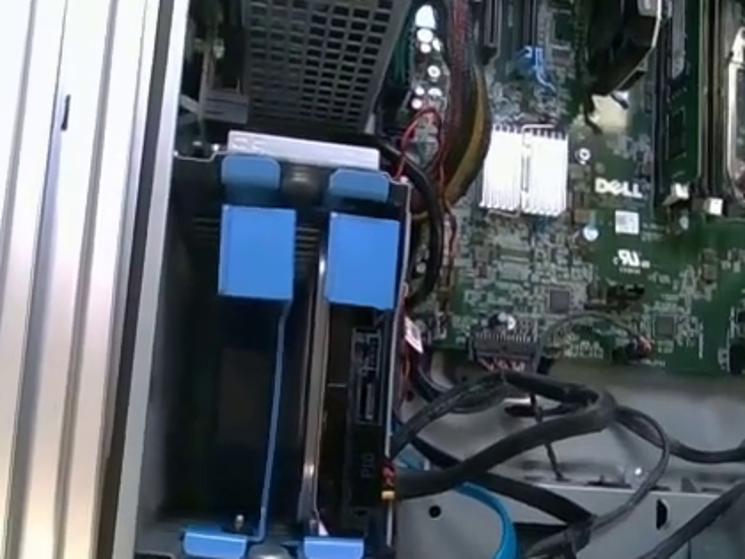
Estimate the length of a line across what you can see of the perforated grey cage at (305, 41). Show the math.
True span ≈ 5.1 cm
Endpoints: (245, 41), (396, 41)
Apparent span = 396 − 245 = 151 px
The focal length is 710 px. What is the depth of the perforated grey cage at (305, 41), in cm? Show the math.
Depth = focal length × true span ÷ apparent span = 710 × 5.1 ÷ 151 = 24.0 cm
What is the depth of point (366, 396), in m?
0.203
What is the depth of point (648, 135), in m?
0.366
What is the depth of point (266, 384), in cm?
33.8
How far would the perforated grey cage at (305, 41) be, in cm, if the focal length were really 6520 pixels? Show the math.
Depth = focal length × true span ÷ apparent span = 6520 × 5.1 ÷ 151 = 220.2 cm
